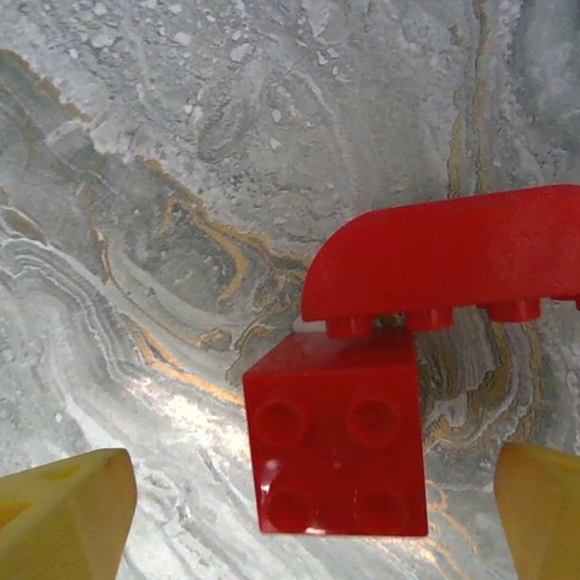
Which direction, left or right, is a sideways-moving arm going if it passes over the square brick at (340, 447) before the curved brick at (485, 254)?
[A] right
[B] left
[A] right
Suppose the camera faces due south. Is the square brick at (340, 447) on the west or east side of the curved brick at (485, 254)?
[A] west
[B] east
[B] east
Using top-left origin pixel coordinates, which of the curved brick at (485, 254) or the square brick at (340, 447) has the minimum vertical coordinate?
[A] the curved brick
[B] the square brick
[A] the curved brick
